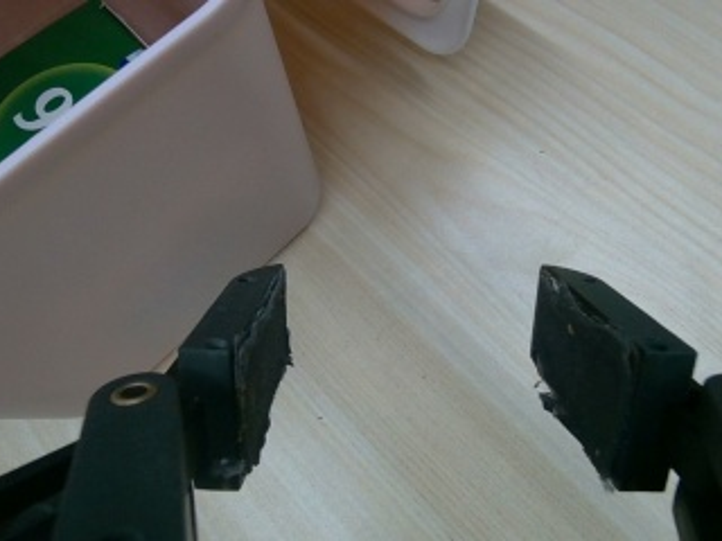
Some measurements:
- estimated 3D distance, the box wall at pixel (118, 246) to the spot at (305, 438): 10.6 cm
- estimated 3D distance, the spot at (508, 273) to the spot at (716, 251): 8.8 cm
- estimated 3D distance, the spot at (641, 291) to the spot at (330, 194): 14.1 cm
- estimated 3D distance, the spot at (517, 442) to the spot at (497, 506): 2.5 cm
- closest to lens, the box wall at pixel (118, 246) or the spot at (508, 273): The box wall at pixel (118, 246)
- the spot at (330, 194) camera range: 22.9 cm
